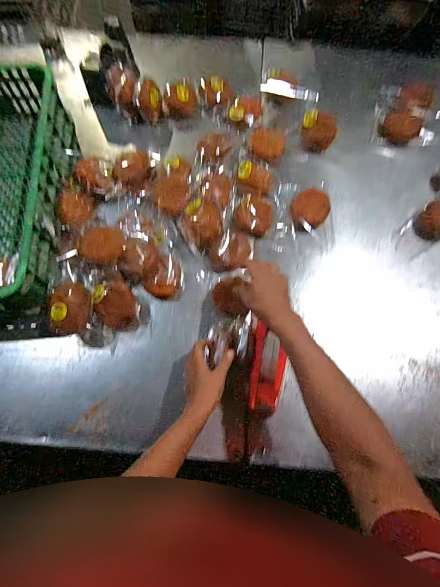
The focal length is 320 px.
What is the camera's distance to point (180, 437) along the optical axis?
1.692 ft

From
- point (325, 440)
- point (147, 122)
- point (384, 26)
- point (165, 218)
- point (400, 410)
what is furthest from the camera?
point (384, 26)

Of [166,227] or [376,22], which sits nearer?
[166,227]

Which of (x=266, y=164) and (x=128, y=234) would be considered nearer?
(x=128, y=234)

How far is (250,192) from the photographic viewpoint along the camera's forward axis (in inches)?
31.10

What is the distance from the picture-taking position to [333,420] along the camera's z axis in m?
0.45

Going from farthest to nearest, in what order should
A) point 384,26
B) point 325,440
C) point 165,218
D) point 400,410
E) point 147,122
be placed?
point 384,26 → point 147,122 → point 165,218 → point 400,410 → point 325,440

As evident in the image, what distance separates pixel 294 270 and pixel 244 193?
0.23m

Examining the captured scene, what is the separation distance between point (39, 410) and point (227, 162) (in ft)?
2.37

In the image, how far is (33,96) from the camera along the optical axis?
834mm

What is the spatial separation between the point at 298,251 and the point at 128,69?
0.73m

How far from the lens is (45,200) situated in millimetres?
718

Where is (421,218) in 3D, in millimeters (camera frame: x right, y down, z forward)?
(491, -184, 779)

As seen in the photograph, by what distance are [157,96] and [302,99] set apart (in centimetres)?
40.4

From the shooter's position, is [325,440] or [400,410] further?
[400,410]

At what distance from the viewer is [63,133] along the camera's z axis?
827 millimetres

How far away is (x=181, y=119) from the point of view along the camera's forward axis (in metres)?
0.90

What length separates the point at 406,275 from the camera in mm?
760

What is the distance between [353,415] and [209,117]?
2.713 feet

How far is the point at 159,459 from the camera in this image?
0.50 meters

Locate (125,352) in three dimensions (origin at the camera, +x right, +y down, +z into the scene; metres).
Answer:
(-0.210, 0.131, 0.702)

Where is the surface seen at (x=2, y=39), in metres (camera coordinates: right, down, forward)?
(-0.718, -0.837, 1.049)

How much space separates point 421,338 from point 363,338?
4.94 inches
